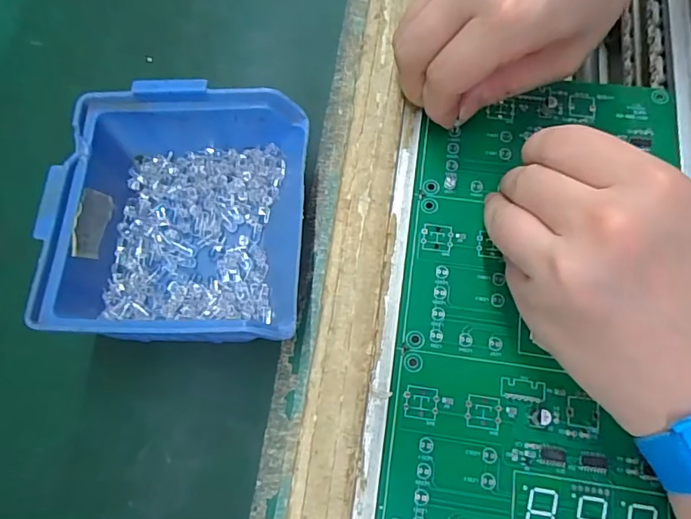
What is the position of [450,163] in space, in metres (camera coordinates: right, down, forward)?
(0.054, -0.049, 0.255)

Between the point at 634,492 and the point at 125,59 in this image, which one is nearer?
the point at 634,492

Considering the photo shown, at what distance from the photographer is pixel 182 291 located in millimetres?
223

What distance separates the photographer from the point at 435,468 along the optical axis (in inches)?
8.16

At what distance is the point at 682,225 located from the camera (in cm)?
15.8

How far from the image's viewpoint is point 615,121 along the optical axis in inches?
10.22

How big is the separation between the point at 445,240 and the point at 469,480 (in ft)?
0.347

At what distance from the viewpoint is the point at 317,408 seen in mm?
208

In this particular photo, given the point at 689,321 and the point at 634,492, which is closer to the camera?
the point at 689,321

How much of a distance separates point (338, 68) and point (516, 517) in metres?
0.223

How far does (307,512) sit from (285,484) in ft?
0.044

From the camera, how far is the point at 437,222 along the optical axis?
0.805 feet

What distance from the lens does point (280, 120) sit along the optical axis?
0.714 ft

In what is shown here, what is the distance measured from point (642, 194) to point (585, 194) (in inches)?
0.68

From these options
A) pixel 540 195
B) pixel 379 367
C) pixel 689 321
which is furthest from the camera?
pixel 379 367

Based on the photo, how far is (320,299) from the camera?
222mm

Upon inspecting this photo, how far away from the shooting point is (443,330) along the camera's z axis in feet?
0.746

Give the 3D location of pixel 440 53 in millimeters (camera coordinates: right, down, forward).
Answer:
(41, -90, 219)

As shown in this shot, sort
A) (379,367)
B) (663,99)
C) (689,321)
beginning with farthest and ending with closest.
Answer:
(663,99) > (379,367) > (689,321)

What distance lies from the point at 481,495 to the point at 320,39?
236mm

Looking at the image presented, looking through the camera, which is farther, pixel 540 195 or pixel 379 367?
pixel 379 367

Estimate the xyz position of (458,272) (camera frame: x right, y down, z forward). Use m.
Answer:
(0.053, 0.006, 0.236)

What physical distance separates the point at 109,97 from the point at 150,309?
91mm
